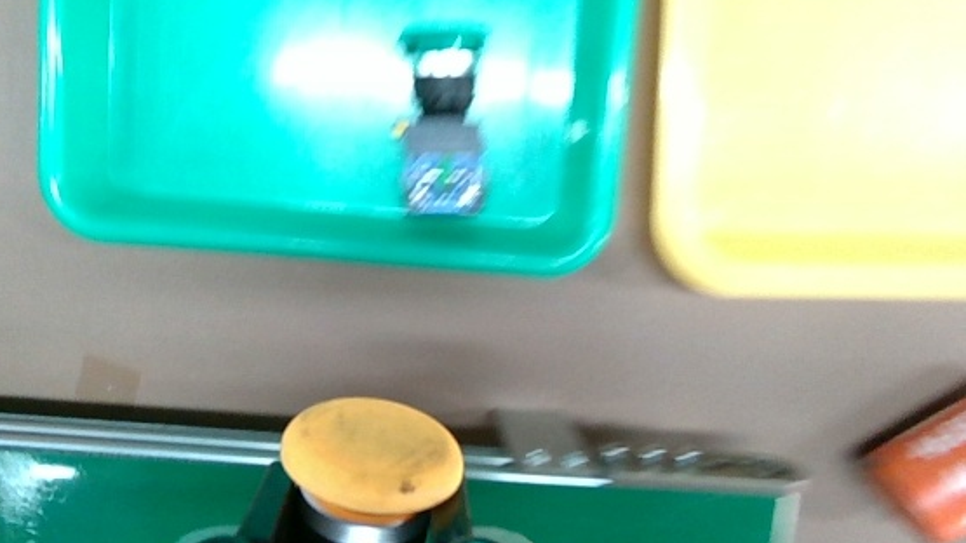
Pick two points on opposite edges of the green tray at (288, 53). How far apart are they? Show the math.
Physical span ≈ 25.2 cm
Edges: (41, 52), (633, 55)
Span in the image = √((633 − 41)² + (55 − 52)²) = 592 px
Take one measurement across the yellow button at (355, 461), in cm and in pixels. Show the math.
Physical span ≈ 3.7 cm
Edges: (282, 461), (462, 461)
Span in the image = 462 − 282 = 180 px
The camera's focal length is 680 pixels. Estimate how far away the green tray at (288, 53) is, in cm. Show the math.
Depth = focal length × physical span ÷ span in the image = 680 × 25.2 ÷ 592 = 28.9 cm
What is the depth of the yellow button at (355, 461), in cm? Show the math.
Depth = focal length × physical span ÷ span in the image = 680 × 3.7 ÷ 180 = 14.0 cm
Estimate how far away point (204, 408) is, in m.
0.333
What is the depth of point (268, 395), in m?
0.332
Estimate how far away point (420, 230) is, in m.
0.307
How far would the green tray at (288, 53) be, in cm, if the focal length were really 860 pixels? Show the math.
Depth = focal length × physical span ÷ span in the image = 860 × 25.2 ÷ 592 = 36.6 cm
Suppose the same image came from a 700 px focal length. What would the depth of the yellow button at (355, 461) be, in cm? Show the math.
Depth = focal length × physical span ÷ span in the image = 700 × 3.7 ÷ 180 = 14.4 cm
